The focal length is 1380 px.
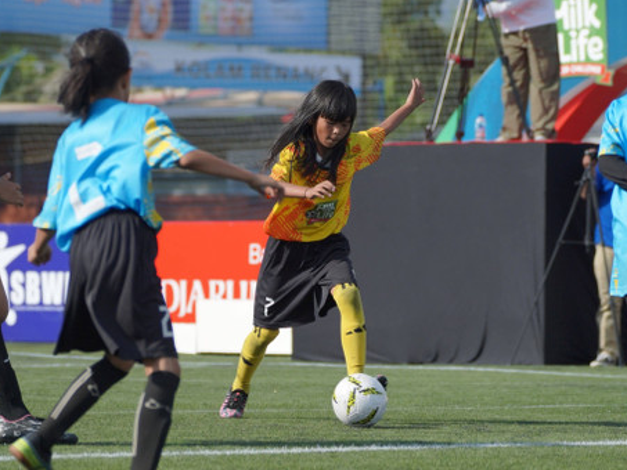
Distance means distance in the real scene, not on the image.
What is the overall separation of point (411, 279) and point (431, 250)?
34 cm

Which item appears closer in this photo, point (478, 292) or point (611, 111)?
point (611, 111)

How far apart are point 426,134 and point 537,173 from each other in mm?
1343

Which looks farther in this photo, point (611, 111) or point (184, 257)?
point (184, 257)

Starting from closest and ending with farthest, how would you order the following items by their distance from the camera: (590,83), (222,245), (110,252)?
(110,252) < (222,245) < (590,83)

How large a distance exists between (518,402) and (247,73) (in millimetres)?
32776

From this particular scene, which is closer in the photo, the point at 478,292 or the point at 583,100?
the point at 478,292

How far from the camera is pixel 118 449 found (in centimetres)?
635

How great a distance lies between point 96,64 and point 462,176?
8.80 m

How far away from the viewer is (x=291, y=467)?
5.76 metres

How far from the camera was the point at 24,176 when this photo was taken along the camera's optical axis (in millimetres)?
41157

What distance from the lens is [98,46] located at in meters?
4.88

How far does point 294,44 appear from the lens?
4080 centimetres

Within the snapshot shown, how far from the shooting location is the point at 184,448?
6.45m

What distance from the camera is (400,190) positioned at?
13709mm

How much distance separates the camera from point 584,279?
43.7 feet

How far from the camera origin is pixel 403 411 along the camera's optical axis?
8.51m

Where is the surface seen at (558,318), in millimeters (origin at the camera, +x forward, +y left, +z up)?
(13070, -2314, -791)

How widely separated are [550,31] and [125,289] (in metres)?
9.17

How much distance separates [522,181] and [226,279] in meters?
4.18

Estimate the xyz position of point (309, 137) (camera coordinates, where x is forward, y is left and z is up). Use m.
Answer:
(7.92, 0.02, 0.56)

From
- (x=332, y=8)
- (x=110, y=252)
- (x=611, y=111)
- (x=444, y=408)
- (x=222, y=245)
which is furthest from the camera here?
(x=332, y=8)

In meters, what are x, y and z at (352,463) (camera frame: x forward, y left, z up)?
(5.93, -0.17, -0.98)
